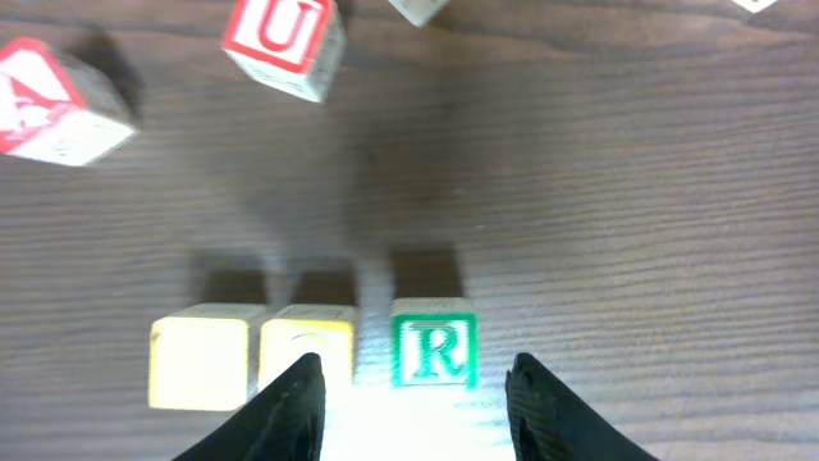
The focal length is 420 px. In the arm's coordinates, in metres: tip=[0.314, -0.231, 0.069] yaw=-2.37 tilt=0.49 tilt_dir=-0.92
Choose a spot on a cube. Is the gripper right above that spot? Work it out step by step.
Cube: pixel (67, 122)
Where the gripper would land: (401, 333)
Offset right in the image: about -0.114 m
Offset up in the image: about 0.071 m
Image right, in the arm's axes = (cos(yaw), sin(yaw)) = (cos(-2.37), sin(-2.37)) = (-0.717, -0.697)
Image up, in the arm's axes = (-sin(yaw), cos(yaw)) = (0.697, -0.717)
Move = offset right * image right + offset up * image up = -0.114 * (-0.717, -0.697) + 0.071 * (0.697, -0.717) = (0.131, 0.029) m
Goal = tip + move = (0.314, -0.231) + (0.131, 0.029) = (0.445, -0.202) m
Length of the move = sqrt(0.131^2 + 0.029^2) = 0.134 m
Lined up (within 0.02 m)? 0.134 >= 0.02, so no
